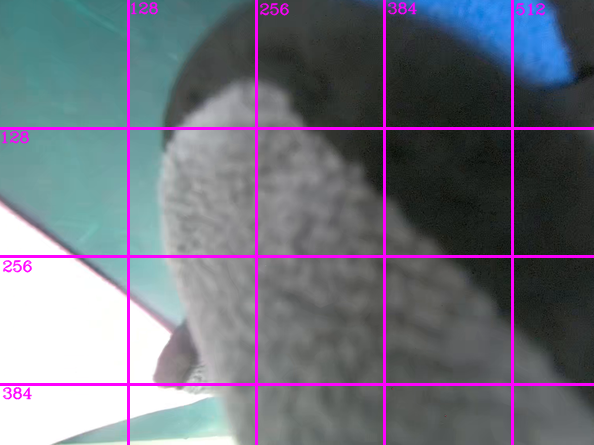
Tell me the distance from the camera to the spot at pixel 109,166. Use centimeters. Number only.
10.2
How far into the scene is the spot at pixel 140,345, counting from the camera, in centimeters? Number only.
16.8
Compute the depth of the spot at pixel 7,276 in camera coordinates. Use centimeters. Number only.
15.0
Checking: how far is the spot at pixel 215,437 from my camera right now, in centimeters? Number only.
24.4
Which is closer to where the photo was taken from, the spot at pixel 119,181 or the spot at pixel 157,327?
spot at pixel 119,181
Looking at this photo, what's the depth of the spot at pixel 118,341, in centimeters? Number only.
16.9
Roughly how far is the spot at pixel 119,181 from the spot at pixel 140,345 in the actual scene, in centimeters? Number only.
10.9
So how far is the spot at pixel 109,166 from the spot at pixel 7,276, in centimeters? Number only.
10.6
